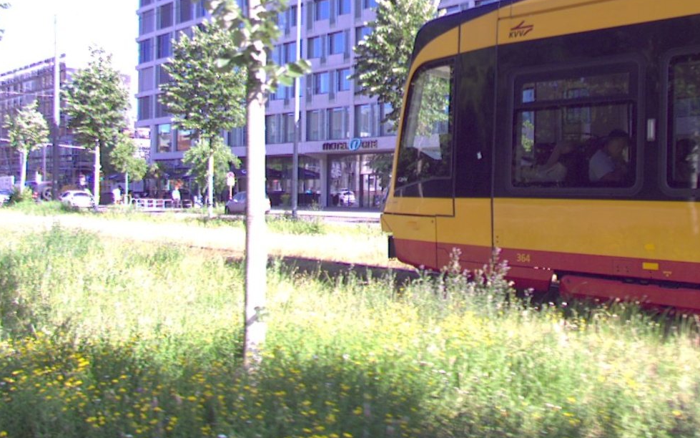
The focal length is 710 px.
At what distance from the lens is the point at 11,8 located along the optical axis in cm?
1269

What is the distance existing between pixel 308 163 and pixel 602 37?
178 ft

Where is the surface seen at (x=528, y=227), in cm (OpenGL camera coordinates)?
(181, -8, -705)

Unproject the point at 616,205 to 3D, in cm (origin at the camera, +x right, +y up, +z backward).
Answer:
(245, 12, -629)

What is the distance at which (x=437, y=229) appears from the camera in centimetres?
801

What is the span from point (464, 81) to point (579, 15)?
1.51 metres

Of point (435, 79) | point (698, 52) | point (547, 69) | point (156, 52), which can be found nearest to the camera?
point (698, 52)

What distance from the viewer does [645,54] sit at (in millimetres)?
6013

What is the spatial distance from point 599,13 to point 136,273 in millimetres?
6650

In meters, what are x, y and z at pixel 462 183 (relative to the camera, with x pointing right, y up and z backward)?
(1.25, 0.37, -7.76)

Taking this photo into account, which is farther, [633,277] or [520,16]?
[520,16]

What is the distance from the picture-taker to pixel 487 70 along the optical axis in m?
7.48

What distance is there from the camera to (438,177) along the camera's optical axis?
787cm

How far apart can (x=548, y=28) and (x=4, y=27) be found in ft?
34.0

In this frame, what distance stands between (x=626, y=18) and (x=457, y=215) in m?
2.71

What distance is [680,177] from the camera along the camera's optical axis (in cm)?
599

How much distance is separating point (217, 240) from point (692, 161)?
43.8 feet

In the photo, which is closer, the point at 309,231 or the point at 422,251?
the point at 422,251

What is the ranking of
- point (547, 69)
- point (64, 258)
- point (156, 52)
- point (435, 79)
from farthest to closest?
point (156, 52) → point (64, 258) → point (435, 79) → point (547, 69)

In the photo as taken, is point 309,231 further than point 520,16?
Yes

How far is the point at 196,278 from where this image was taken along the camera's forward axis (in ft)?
33.9

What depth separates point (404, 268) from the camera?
8.51 m

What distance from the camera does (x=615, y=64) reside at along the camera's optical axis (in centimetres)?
637
